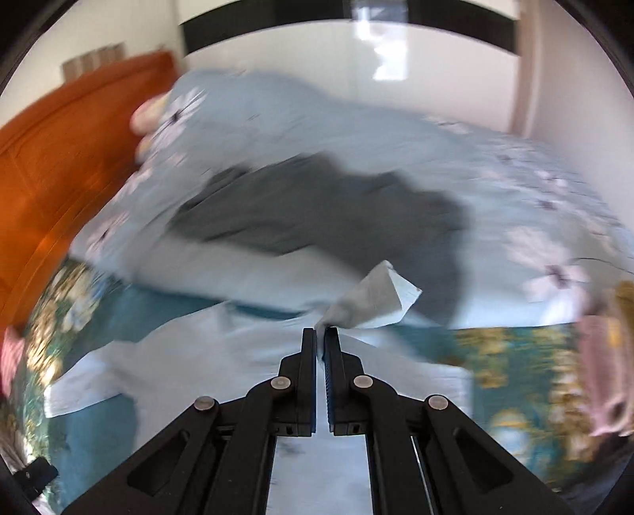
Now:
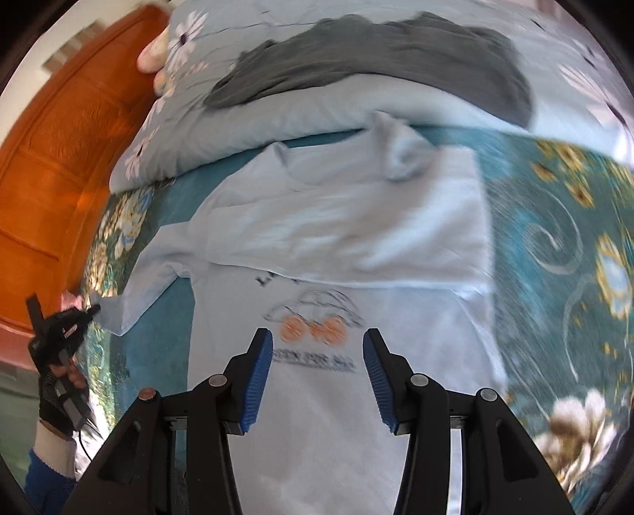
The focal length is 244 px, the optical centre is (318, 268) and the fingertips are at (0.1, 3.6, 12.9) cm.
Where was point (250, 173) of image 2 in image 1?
[197, 325]
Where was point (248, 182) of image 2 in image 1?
[194, 333]
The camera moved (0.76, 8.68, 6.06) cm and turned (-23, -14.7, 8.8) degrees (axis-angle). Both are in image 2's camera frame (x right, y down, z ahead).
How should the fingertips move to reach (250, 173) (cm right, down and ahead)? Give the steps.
Match in image 1: (197, 325)
Lens distortion: too large to triangulate
Estimated depth ~ 27.7 cm
Right of the camera ~ -8.4 cm
Down from the camera ~ -11.8 cm
From the fingertips = (right, down, depth) - fingertips = (-8.4, -11.8, 27.7) - (0.1, 3.6, 12.9) = (-8.5, -15.4, 14.8) cm
If I closed now, would that point be between the fingertips? no
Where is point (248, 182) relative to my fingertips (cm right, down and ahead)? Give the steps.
Match in image 1: (194, 333)
Lens distortion: too large to triangulate
Estimated depth ~ 27.8 cm
Right of the camera ~ -8.6 cm
Down from the camera ~ -10.6 cm
From the fingertips = (right, down, depth) - fingertips = (-8.6, -10.6, 27.8) - (0.1, 3.6, 12.9) = (-8.7, -14.2, 14.9) cm
If I closed now, would that point be between the fingertips? no
